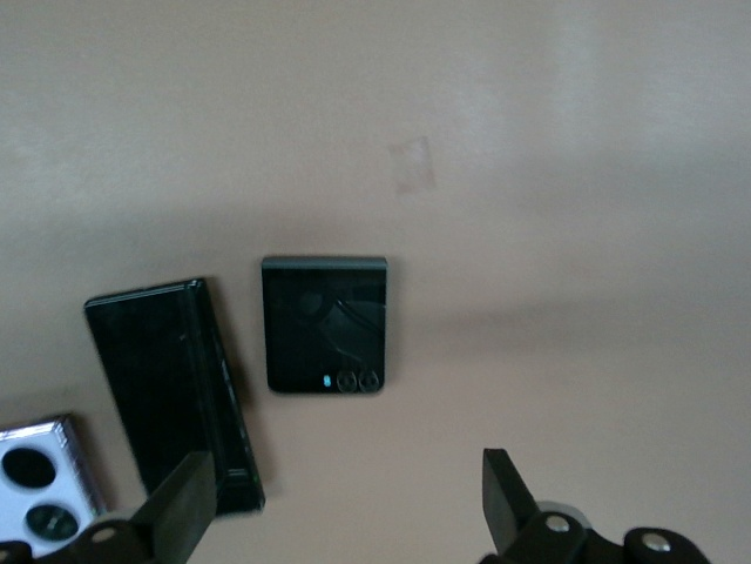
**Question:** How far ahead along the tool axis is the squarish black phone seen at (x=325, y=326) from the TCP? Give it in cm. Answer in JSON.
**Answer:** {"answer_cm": 11}

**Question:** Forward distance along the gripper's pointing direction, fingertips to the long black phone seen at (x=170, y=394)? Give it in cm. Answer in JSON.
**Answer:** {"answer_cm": 11}

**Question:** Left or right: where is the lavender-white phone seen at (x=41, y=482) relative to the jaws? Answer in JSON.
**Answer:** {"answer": "left"}

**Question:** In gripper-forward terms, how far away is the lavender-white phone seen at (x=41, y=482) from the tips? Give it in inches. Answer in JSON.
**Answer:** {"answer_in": 4}

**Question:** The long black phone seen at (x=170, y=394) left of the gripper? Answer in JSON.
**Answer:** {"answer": true}

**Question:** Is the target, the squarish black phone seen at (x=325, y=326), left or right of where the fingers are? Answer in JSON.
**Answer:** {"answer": "left"}

